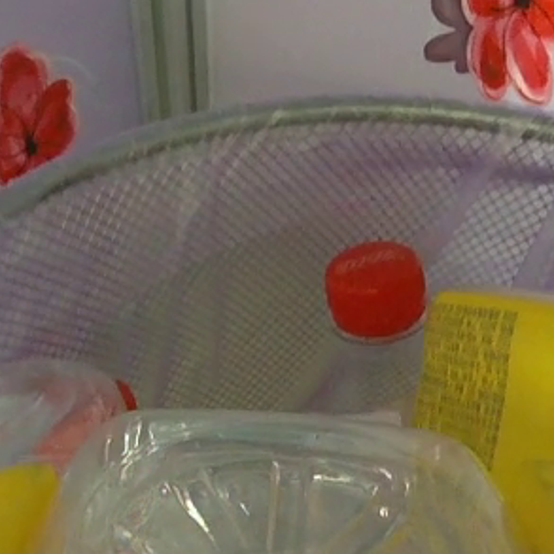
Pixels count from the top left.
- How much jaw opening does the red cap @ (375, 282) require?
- about 29 millimeters
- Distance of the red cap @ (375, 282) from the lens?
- about 219 millimeters
